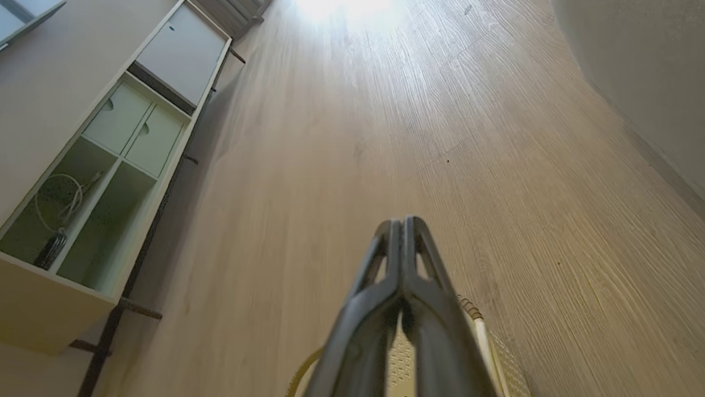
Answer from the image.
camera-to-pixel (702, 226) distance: 0.42m
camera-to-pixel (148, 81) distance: 1.78m
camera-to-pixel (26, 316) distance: 1.21m
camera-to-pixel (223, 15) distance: 3.18m
